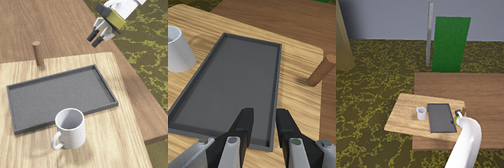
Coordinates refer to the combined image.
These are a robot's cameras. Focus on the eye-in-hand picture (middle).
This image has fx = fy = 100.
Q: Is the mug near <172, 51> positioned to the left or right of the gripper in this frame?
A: left
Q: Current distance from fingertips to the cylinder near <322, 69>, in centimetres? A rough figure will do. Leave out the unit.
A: 19
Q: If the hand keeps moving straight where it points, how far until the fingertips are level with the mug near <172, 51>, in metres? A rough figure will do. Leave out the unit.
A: 0.13
